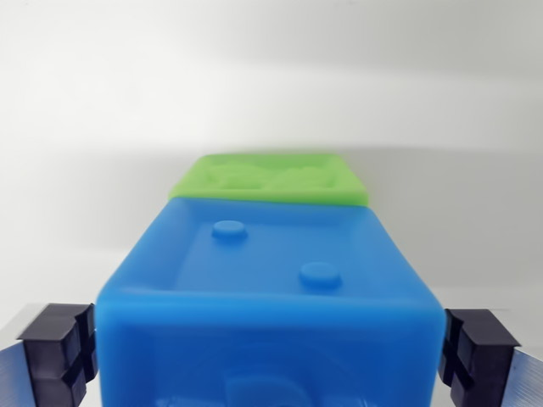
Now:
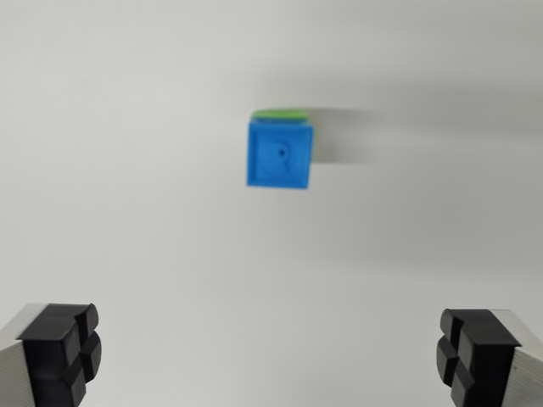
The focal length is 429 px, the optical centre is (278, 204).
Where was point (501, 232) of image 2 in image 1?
out of view
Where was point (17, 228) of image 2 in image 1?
out of view
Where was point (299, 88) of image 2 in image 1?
[325, 94]
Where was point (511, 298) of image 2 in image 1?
out of view
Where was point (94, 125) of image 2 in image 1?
out of view
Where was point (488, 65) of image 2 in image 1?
out of view
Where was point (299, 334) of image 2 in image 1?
out of view
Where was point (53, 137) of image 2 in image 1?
out of view
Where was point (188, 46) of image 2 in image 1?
out of view
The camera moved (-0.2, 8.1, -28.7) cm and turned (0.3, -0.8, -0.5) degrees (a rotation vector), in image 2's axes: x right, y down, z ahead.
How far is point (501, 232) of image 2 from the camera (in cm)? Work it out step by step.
In image 1: out of view, so can't triangulate
Depth ≈ 48.6 cm
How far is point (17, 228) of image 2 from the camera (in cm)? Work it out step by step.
In image 1: out of view, so can't triangulate
Depth ≈ 49.5 cm
